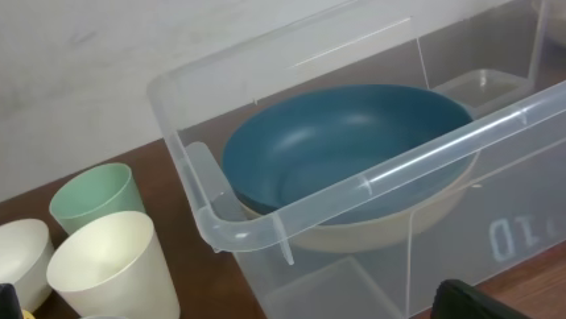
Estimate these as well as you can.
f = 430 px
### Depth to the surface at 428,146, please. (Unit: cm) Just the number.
19.7

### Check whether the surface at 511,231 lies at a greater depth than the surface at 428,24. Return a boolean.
false

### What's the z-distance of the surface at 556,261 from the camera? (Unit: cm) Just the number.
30.1

